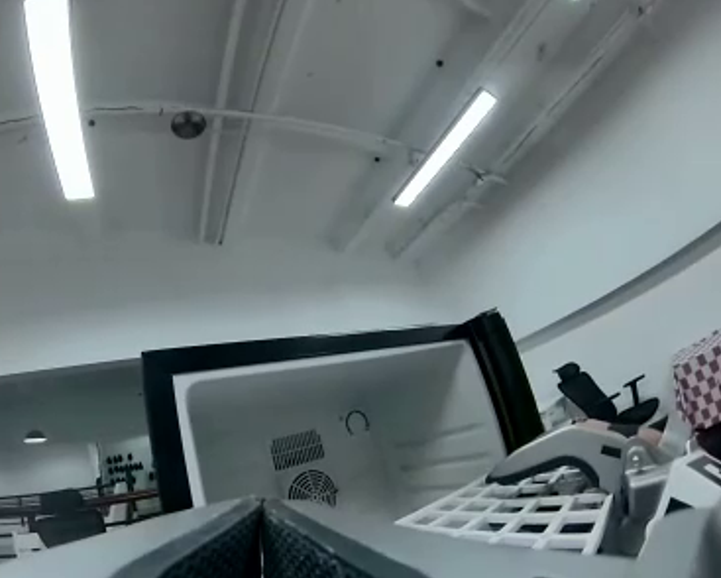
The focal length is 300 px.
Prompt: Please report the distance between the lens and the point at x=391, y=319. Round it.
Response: 3.8 meters.

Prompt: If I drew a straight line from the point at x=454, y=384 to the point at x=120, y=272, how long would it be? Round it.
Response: 3.0 meters.

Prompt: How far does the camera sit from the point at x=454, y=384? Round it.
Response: 0.4 meters.

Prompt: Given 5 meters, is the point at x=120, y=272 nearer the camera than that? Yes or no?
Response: Yes.

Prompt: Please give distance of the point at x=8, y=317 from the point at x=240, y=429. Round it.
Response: 3.0 meters.

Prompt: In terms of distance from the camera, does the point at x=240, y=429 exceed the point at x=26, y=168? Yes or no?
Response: No.

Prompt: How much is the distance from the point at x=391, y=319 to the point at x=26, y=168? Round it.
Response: 4.0 meters.

